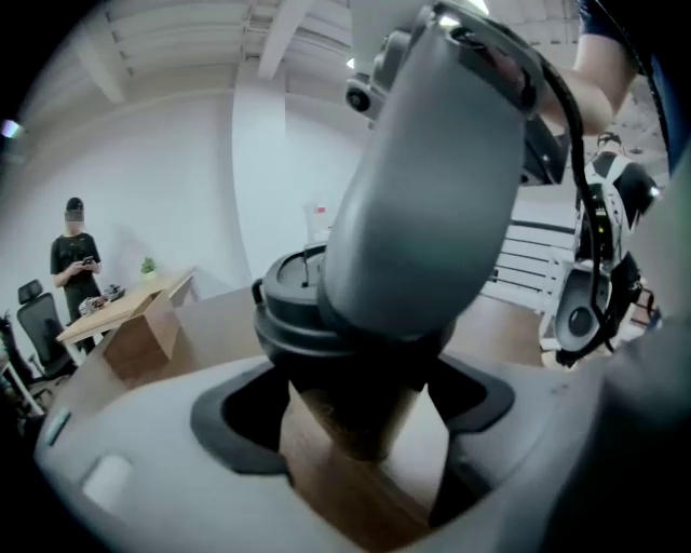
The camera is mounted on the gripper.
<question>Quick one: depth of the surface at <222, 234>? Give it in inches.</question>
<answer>Depth: 53.9 inches.</answer>
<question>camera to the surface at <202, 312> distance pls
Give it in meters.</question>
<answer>Roughly 0.402 meters from the viewpoint.</answer>
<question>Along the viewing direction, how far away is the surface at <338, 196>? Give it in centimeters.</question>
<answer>Roughly 199.8 centimeters.</answer>
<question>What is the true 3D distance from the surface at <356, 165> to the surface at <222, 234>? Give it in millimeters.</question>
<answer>1885 millimeters or so.</answer>
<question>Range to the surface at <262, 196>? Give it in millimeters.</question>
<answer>Somewhere near 1331 millimeters.</answer>
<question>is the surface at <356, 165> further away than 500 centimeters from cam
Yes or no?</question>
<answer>No.</answer>
